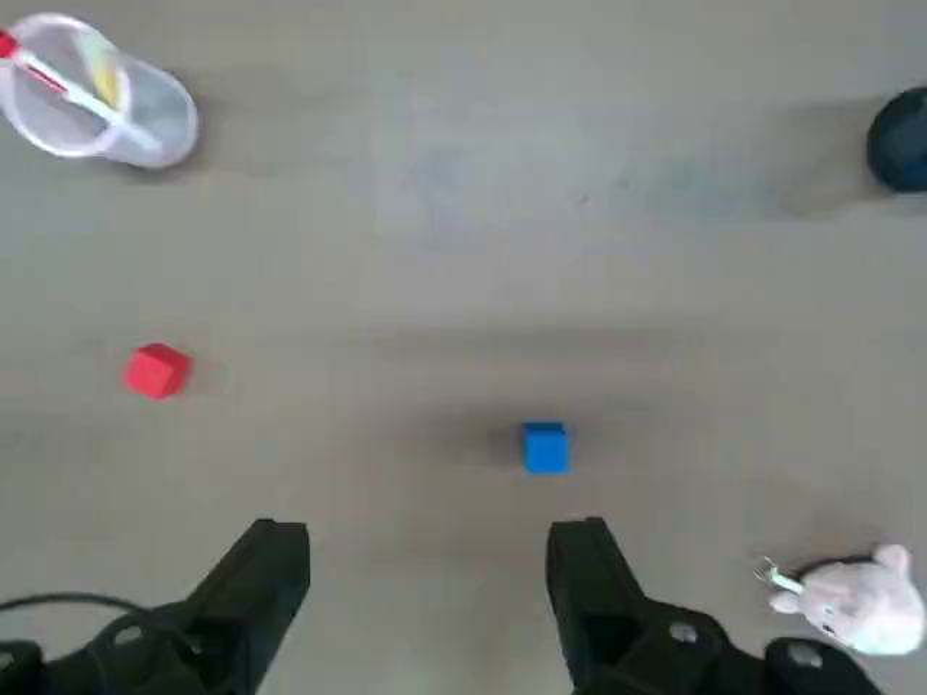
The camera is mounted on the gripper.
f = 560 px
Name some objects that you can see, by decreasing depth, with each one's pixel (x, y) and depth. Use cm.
1. red cube: [155, 371], 47.7 cm
2. pink plush keychain: [874, 607], 47.7 cm
3. blue cube: [545, 445], 47.6 cm
4. white plastic cup: [151, 99], 41.8 cm
5. red and white pen: [97, 104], 39.3 cm

